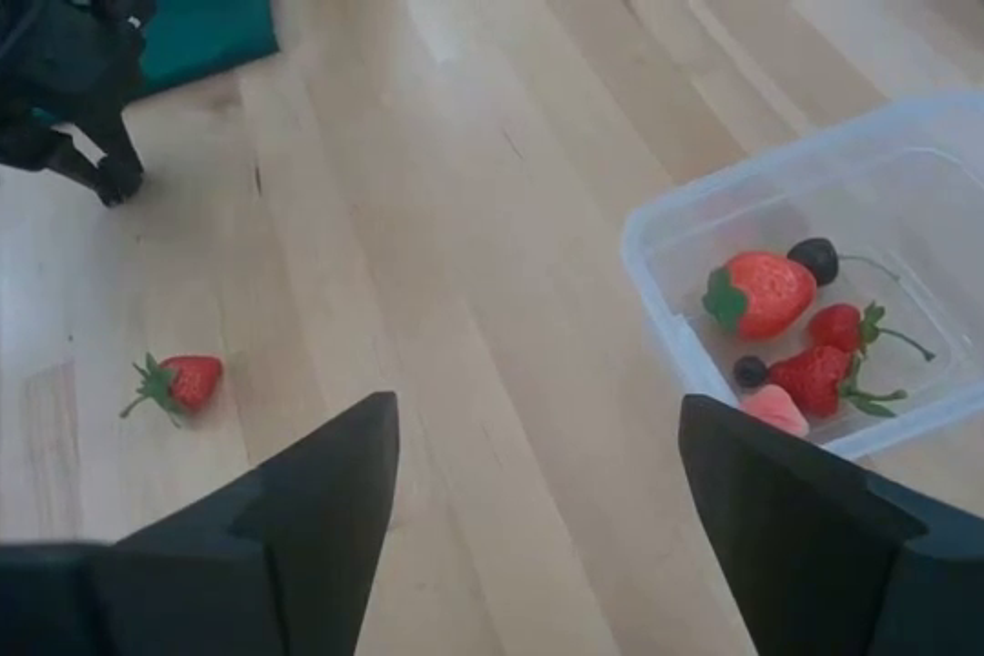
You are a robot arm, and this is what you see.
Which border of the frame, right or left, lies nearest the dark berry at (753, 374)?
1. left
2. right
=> 2.
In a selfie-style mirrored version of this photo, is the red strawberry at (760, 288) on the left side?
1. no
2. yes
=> 2.
